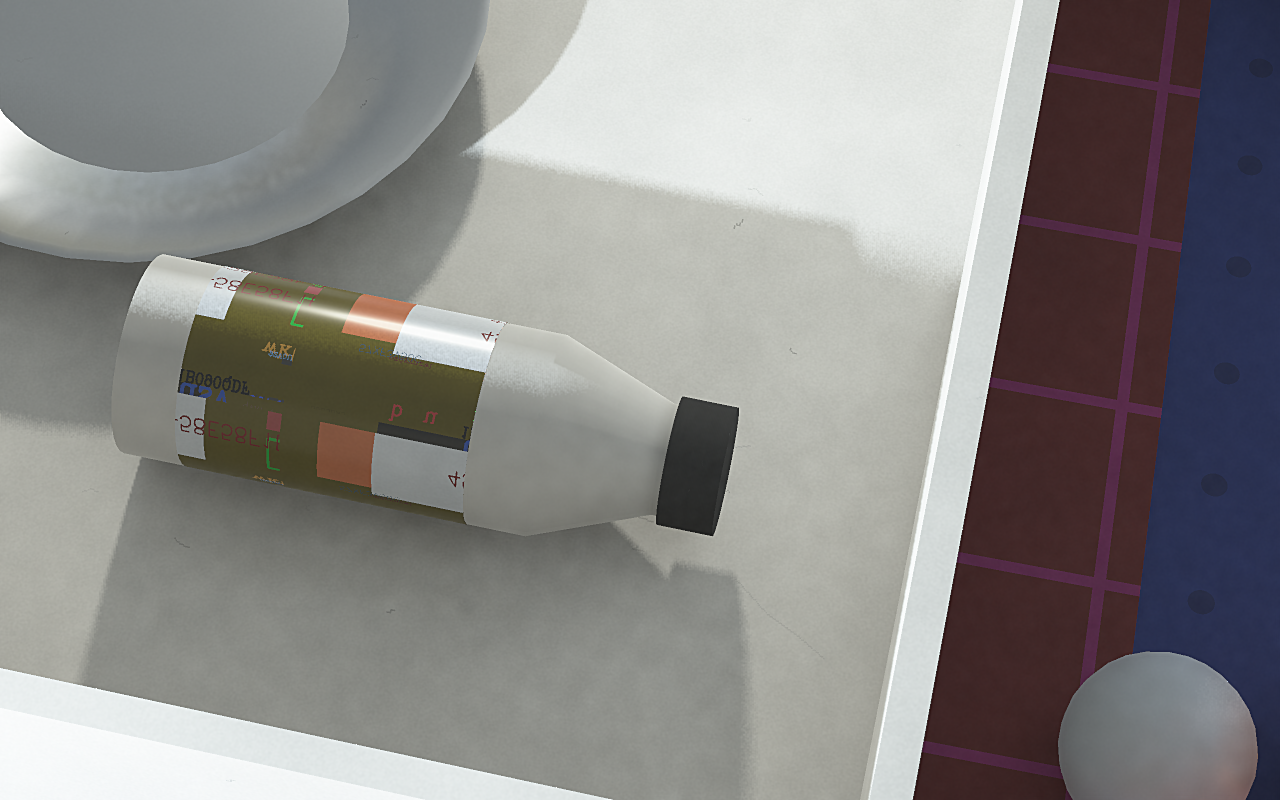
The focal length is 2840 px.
Camera-wise, the point at (x=342, y=206) or the ball at (x=1157, y=733), which is closer?

The ball at (x=1157, y=733)

Please tell me the depth of the point at (x=281, y=646) as seen from the camera. Round it.

65 cm

Can you tell me whether the point at (x=498, y=687) or the point at (x=892, y=777) is closer to the camera?

The point at (x=892, y=777)

How far is the point at (x=248, y=170) from me, looking through this camera? Round it.

71 cm

